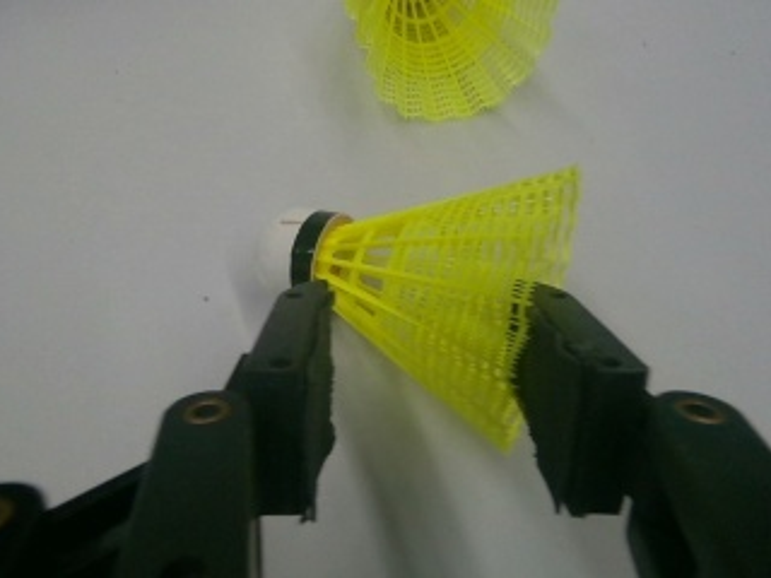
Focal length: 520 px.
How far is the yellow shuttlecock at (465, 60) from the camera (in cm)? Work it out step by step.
True size ≈ 6.3 cm
Endpoints: (367, 60), (536, 60)
Size in the image = 536 - 367 = 169 px
Distance from the camera = focal length * true size / size in the image = 520 * 6.3 / 169 = 19.4 cm
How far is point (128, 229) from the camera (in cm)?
16.2
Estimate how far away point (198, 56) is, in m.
0.20
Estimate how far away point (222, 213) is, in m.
0.17
